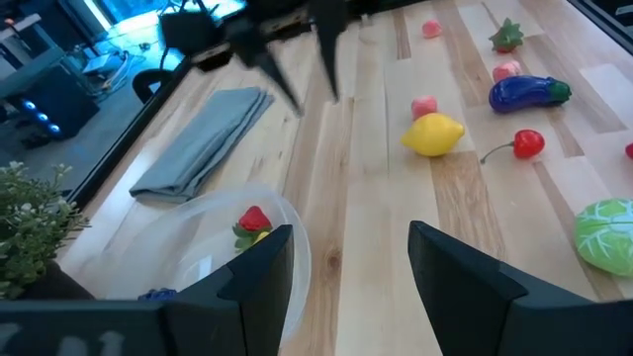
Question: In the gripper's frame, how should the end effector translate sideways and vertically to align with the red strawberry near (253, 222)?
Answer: left 7.3cm / down 8.5cm

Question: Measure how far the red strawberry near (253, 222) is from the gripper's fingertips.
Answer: 20.8cm

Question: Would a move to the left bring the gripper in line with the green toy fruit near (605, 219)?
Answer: no

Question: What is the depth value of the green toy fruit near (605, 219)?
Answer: 21.0cm

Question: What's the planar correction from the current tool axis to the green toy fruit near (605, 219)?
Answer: right 17.9cm / down 4.0cm

